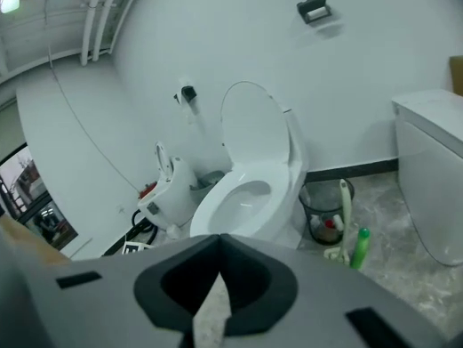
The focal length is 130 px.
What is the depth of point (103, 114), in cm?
144.9
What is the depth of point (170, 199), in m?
1.160
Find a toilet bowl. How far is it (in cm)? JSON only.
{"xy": [170, 205], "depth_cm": 116.0}
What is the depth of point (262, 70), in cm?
74.5
